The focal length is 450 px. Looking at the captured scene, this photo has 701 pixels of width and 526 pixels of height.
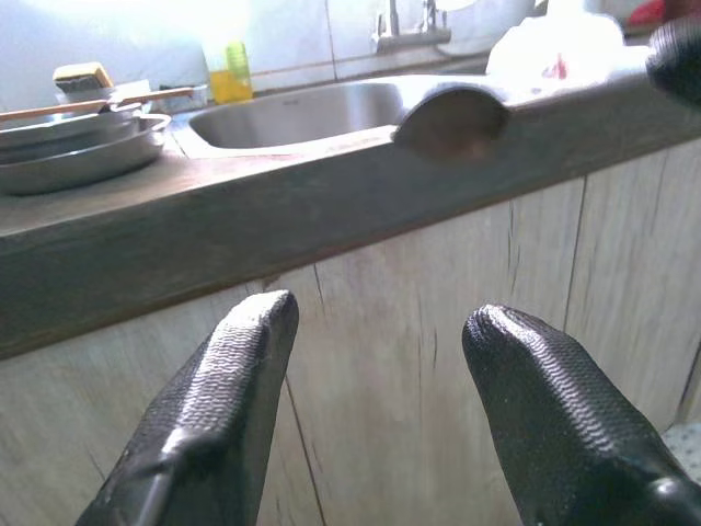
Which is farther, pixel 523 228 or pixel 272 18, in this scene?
pixel 272 18

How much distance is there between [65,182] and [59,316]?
0.107 metres

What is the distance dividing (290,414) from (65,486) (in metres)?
0.194

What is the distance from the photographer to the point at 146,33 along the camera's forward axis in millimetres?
708

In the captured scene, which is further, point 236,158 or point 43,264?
point 236,158

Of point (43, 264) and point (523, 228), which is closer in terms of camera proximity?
point (43, 264)

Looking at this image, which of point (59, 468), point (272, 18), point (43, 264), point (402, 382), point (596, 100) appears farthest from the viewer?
point (272, 18)

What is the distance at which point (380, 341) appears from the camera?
1.494ft

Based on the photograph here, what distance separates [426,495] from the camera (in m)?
0.619

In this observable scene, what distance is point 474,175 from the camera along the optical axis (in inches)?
15.66

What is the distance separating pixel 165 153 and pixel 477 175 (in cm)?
28.8

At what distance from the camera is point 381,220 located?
0.378 meters

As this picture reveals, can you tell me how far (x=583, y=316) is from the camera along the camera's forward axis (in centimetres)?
61.3

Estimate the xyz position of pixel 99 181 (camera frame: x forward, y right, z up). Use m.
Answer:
(0.353, -0.201, 0.064)

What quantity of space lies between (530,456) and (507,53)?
675 mm

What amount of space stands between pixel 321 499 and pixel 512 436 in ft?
1.656

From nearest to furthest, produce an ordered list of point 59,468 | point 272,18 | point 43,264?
1. point 43,264
2. point 59,468
3. point 272,18

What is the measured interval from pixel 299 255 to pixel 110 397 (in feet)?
0.612

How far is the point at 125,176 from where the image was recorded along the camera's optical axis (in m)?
0.360

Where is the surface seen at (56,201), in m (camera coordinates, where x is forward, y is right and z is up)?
(0.318, -0.212, 0.044)

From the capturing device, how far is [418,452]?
565 mm

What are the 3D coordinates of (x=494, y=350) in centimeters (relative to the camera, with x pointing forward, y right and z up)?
(8.9, 2.8, -1.7)

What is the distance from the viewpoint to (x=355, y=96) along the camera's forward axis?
0.823 metres
